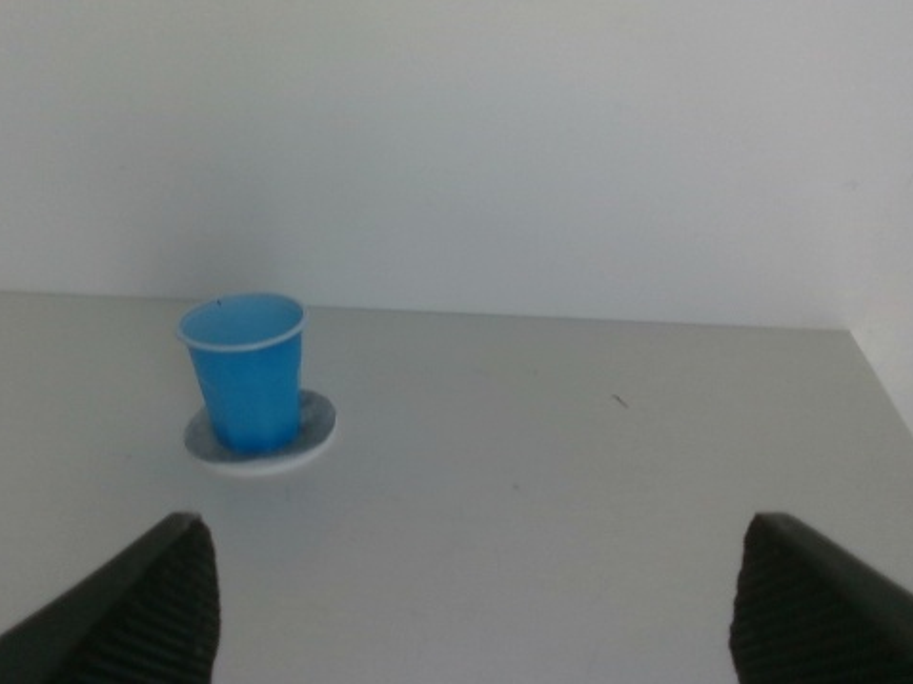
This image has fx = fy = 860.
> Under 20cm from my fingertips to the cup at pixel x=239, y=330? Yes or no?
no
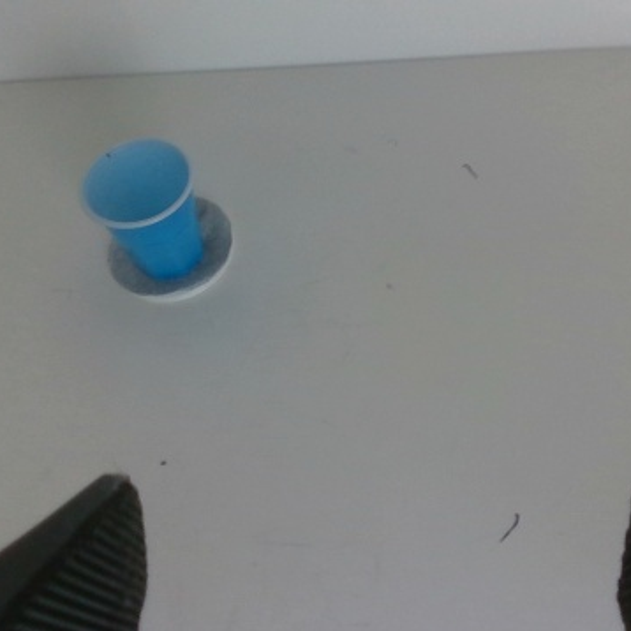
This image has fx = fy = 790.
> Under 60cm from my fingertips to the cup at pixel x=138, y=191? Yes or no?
yes
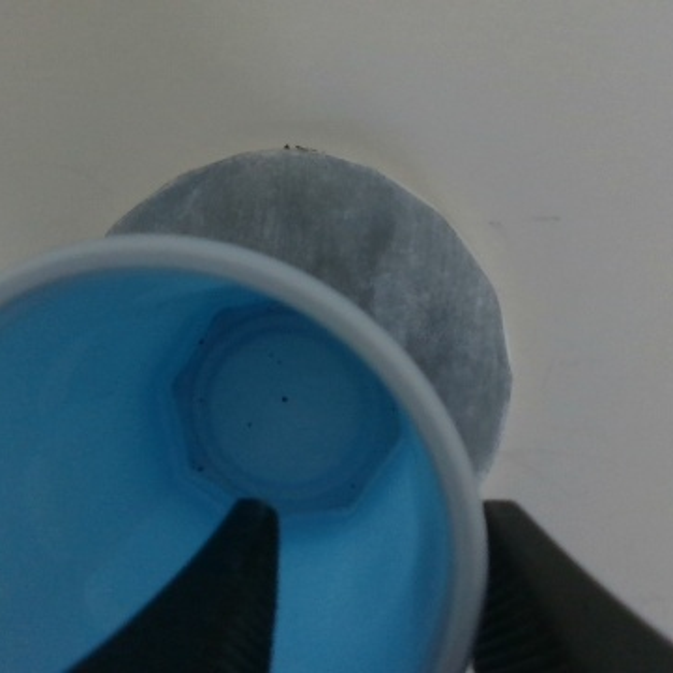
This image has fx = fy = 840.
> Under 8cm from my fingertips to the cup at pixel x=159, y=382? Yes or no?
yes
